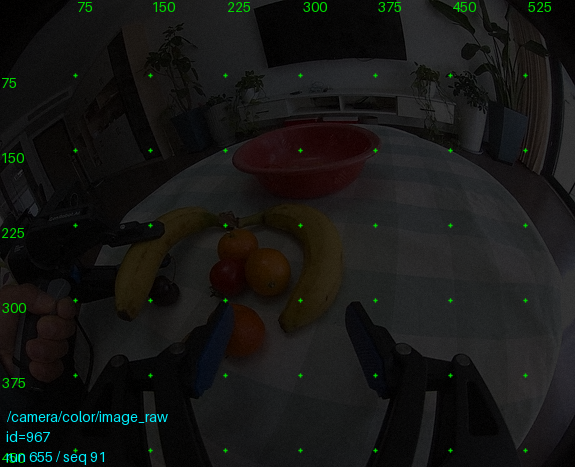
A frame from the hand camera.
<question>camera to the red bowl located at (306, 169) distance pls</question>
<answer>About 19.9cm from the camera.</answer>
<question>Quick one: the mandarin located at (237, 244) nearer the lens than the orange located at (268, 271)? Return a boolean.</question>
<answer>False</answer>
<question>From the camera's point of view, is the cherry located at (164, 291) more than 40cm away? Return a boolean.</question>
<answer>False</answer>
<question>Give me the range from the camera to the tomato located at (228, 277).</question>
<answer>I'd estimate 16.2cm.</answer>
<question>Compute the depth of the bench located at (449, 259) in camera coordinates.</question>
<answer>15.7cm.</answer>
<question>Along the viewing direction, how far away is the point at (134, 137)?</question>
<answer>Close to 246.6cm.</answer>
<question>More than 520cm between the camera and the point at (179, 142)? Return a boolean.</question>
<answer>False</answer>
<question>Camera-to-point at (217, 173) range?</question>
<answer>37.3cm.</answer>
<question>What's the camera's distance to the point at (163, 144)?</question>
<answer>Around 248.5cm.</answer>
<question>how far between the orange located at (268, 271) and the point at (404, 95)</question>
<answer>The distance is about 192.7cm.</answer>
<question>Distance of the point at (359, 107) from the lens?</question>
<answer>The camera is 163.3cm from the point at (359, 107).</answer>
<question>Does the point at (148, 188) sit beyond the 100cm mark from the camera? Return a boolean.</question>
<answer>True</answer>
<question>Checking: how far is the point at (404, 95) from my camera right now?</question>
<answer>126.6cm or so.</answer>
